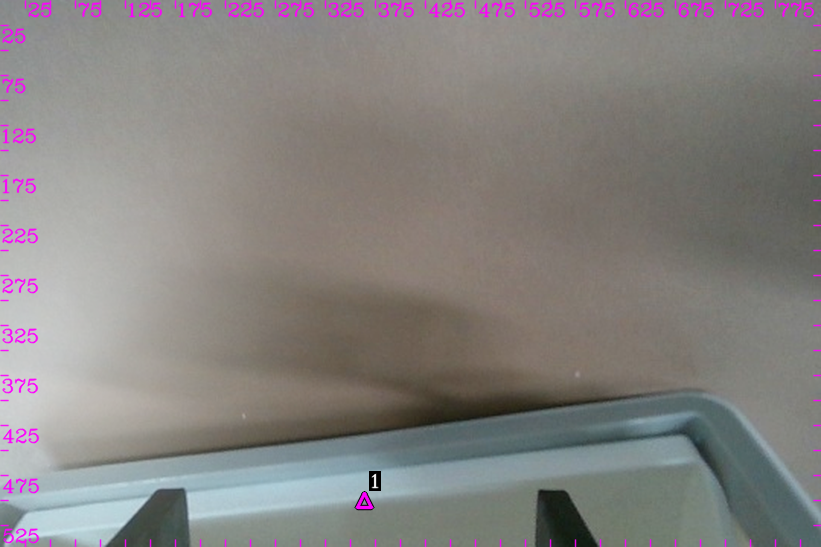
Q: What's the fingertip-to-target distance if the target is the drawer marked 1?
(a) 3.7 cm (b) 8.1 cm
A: a
